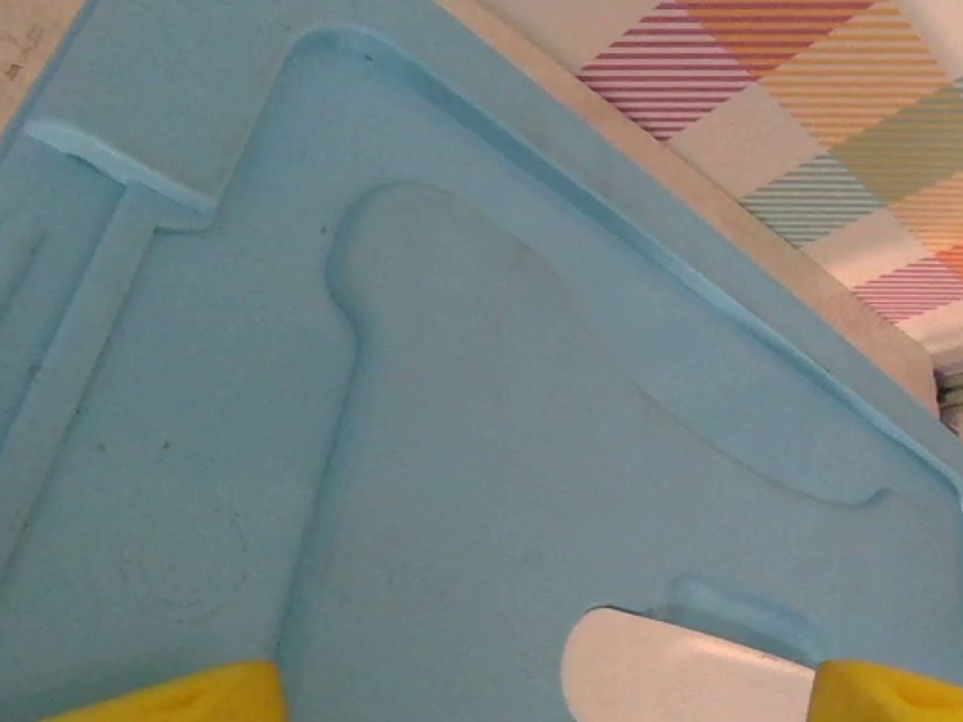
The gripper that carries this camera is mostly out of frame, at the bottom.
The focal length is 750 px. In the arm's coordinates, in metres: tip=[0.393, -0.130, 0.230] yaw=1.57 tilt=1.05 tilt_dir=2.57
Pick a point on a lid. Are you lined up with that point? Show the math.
Lid: at (418, 437)
Going straight down, the gripper lands at: (403, 704)
Gap right in the image ≈ -0.001 m
Gap up in the image ≈ 0.042 m
Image right, in the arm's axes = (cos(yaw), sin(yaw)) = (cos(1.57), sin(1.57)) = (0.001, 1.000)
Image up, in the arm's axes = (-sin(yaw), cos(yaw)) = (-1.000, 0.001)
Move = gap right × image right + gap up × image up = -0.001 × (0.001, 1.000) + 0.042 × (-1.000, 0.001) = (-0.042, -0.001) m
Goal = tip + move = (0.393, -0.130) + (-0.042, -0.001) = (0.351, -0.131) m
Distance to move = √((-0.042)² + (-0.001)²) = 0.042 m
Lined up (within 0.02 m)? 0.042 ≥ 0.02, so no
